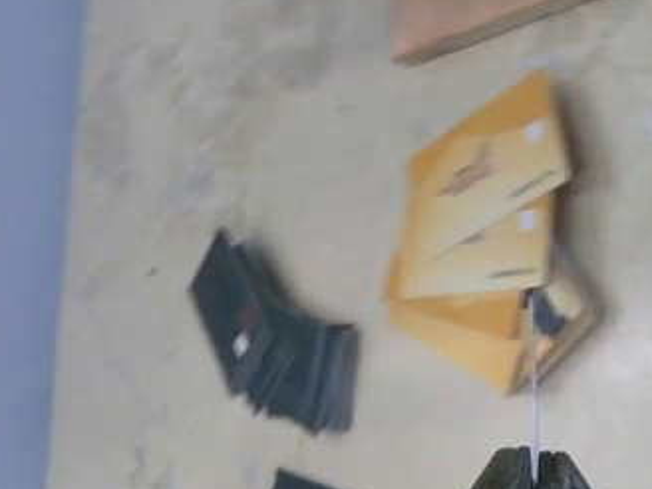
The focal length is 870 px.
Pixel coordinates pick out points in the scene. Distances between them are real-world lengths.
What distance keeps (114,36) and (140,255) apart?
19.9cm

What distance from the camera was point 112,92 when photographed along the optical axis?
76.9cm

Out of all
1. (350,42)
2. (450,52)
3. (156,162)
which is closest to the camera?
(450,52)

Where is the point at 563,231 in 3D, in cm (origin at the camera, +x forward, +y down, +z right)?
(34.8, -0.6, 9.7)

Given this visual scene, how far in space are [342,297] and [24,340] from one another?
19.09 inches

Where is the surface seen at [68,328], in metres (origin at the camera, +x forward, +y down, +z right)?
(0.797, 0.073, -0.209)

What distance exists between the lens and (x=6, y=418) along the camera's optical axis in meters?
0.856

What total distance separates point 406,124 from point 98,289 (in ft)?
1.286

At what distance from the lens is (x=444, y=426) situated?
0.395 metres

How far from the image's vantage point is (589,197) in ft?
1.113

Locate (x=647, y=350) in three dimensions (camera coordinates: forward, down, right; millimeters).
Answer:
(306, 39, 119)

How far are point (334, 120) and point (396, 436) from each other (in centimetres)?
18.1

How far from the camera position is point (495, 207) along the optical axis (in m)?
0.355

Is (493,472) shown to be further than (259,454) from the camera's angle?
No

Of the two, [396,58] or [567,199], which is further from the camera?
[396,58]

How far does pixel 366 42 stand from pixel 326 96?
4.2 centimetres

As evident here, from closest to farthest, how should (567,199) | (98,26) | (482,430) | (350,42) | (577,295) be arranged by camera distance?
(577,295), (567,199), (482,430), (350,42), (98,26)

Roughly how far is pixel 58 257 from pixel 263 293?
0.434 meters

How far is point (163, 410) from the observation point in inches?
25.00

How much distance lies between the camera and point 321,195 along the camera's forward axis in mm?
502

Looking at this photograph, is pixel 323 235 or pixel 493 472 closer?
pixel 493 472

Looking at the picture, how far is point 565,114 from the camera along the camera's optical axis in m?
0.355

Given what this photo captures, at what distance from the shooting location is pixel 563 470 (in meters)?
0.118
